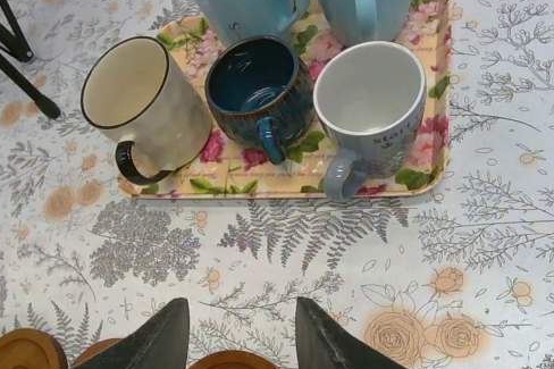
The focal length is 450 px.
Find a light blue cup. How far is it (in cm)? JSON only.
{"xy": [243, 6], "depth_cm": 35.9}
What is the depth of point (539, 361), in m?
0.276
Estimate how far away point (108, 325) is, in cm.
40.5
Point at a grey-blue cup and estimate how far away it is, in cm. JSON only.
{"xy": [370, 93], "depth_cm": 30.2}
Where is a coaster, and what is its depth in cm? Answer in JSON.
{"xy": [24, 358], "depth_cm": 41.8}
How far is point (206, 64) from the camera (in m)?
0.460
